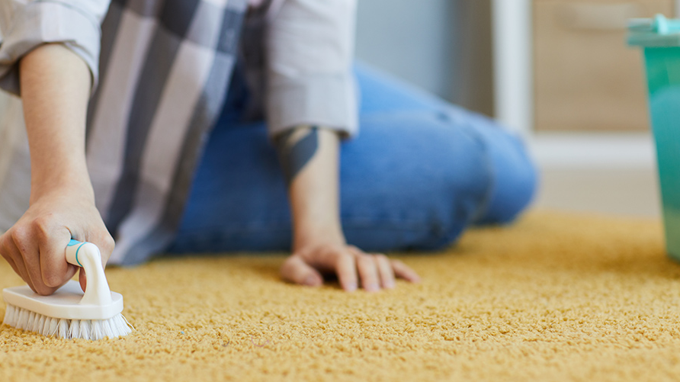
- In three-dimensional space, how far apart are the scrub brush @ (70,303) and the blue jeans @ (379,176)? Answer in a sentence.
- It's about 642 mm.
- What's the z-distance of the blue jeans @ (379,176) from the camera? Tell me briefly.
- Estimated at 1529 mm.
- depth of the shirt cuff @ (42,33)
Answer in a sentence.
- The camera is 1127 mm from the shirt cuff @ (42,33).
